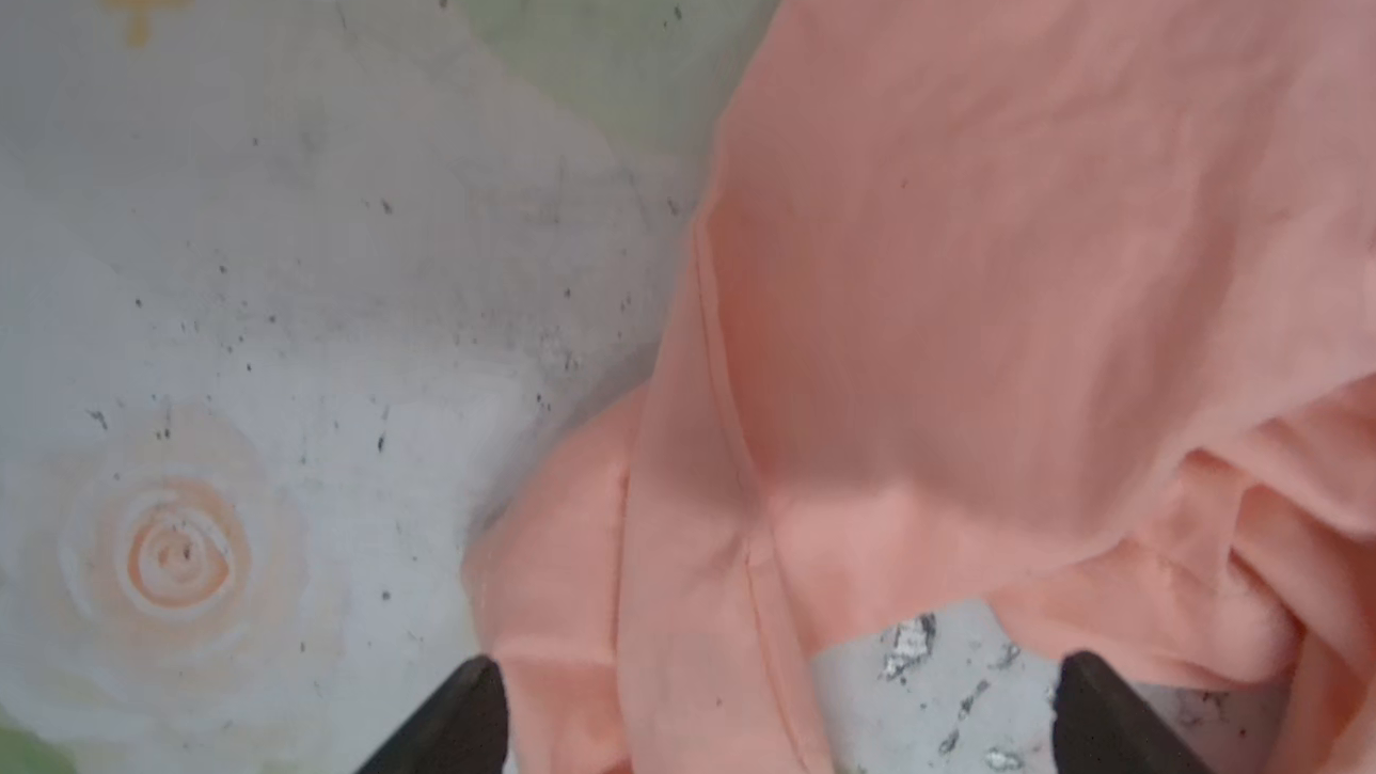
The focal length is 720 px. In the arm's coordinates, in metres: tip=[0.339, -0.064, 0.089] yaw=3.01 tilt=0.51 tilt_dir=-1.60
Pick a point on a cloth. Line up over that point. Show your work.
Cloth: pixel (1169, 328)
Spot straight below the gripper: (794, 541)
Gap right in the picture ~ 0.084 m
Gap up in the picture ~ 0.046 m
Picture right, in the arm's axes = (cos(yaw), sin(yaw)) = (cos(3.01), sin(3.01)) = (-0.991, 0.131)
Picture up, in the arm's axes = (-sin(yaw), cos(yaw)) = (-0.131, -0.991)
Move = gap right * picture right + gap up * picture up = 0.084 * (-0.991, 0.131) + 0.046 * (-0.131, -0.991) = (-0.089, -0.035) m
Goal = tip + move = (0.339, -0.064) + (-0.089, -0.035) = (0.250, -0.099) m
Distance to move = sqrt((-0.089)**2 + (-0.035)**2) = 0.096 m
Lined up to begin with (within 0.02 m)? 0.096 >= 0.02, so no
